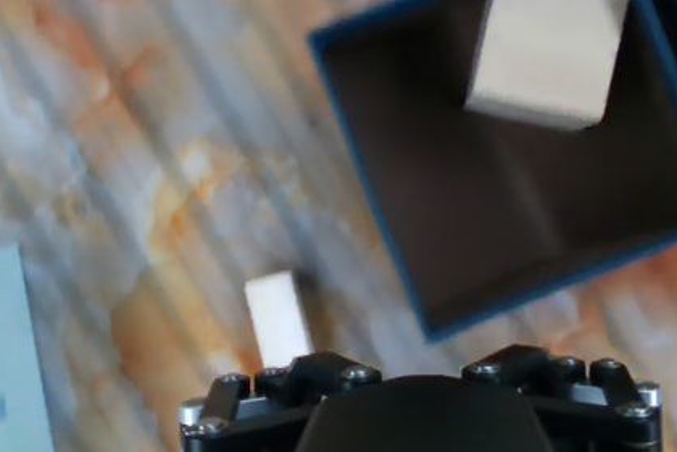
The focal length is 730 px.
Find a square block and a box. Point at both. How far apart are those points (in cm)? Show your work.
Square block: at (552, 34), depth ~ 32.9 cm
Box: at (519, 207), depth ~ 38.9 cm
Offset in the image plane ~ 8.1 cm
Depth offset = 38.9 - 32.9 = 6.0 cm
Distance = sqrt(offset in the image plane**2 + depth offset**2) = sqrt(8.1**2 + 6.0**2) = 10.1 cm
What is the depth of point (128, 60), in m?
0.387
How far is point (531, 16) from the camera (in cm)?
32.8
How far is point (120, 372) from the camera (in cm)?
39.1
